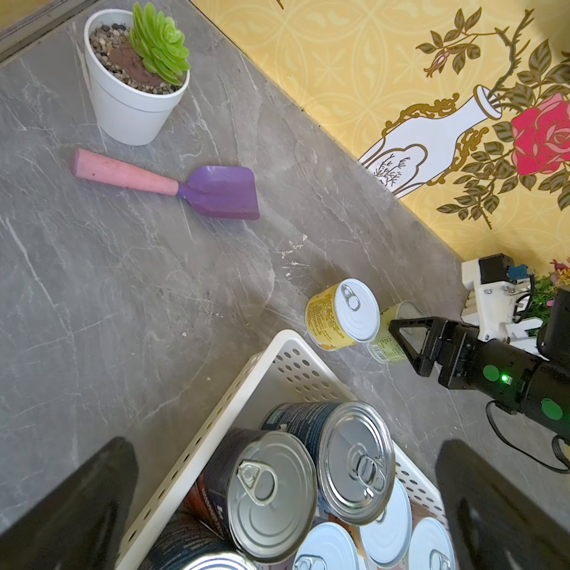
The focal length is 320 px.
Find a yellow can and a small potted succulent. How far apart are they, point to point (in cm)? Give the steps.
Yellow can: pixel (343, 311), depth: about 38.0 cm
Small potted succulent: pixel (137, 64), depth: about 30.1 cm
Difference in the image plane: about 31.0 cm
Depth difference = 38.0 - 30.1 = 7.9 cm
Straight-line distance = sqrt(difference in the image plane^2 + depth difference^2) = sqrt(31.0^2 + 7.9^2) = 32.0 cm
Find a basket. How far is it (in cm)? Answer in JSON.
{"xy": [283, 375], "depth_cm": 35.5}
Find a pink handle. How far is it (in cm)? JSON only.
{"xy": [93, 167], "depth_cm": 30.4}
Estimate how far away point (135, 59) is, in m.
0.30
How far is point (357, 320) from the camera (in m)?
0.39
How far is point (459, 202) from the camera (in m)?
0.64
